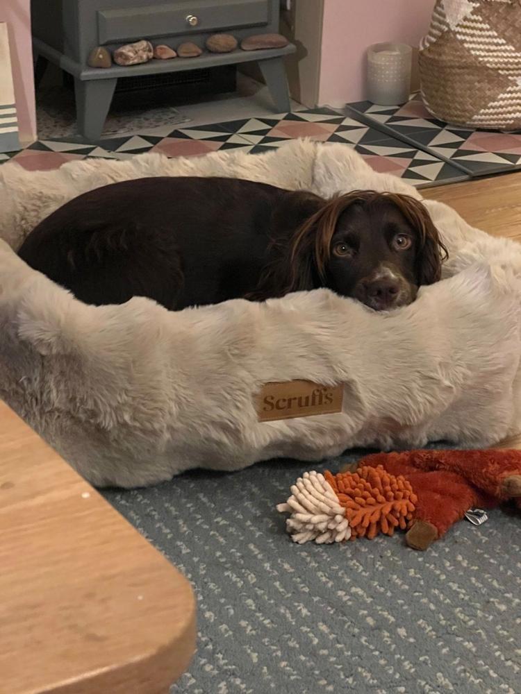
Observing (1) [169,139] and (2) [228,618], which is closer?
(2) [228,618]

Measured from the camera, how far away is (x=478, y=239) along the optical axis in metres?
1.94

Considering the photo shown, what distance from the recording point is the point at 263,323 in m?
1.56

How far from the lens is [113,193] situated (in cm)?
187

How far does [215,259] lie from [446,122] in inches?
77.3

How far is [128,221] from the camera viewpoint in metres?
1.80

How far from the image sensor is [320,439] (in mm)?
1609

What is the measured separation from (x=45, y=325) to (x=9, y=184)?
718mm

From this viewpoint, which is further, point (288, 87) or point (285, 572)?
point (288, 87)

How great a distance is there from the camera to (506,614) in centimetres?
135

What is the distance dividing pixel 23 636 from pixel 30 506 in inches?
2.5

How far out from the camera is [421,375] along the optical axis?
5.24 ft

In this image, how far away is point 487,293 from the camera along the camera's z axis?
1.67 metres

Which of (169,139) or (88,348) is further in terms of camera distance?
(169,139)

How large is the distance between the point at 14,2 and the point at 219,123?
2.68 ft

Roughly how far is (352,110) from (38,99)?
117 cm

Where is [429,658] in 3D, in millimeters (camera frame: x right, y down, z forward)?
(217, 400, 1260)

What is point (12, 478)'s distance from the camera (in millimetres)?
398

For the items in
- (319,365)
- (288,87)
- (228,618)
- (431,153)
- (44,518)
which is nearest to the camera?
(44,518)

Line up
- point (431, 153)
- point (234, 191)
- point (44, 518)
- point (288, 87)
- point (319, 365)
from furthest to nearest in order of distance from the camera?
point (288, 87) > point (431, 153) > point (234, 191) > point (319, 365) > point (44, 518)

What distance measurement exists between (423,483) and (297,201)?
622 mm

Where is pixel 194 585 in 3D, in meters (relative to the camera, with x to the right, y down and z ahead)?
(-0.09, 0.33, 1.36)

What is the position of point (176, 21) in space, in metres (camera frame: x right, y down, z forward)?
(-0.28, -1.08, 3.26)
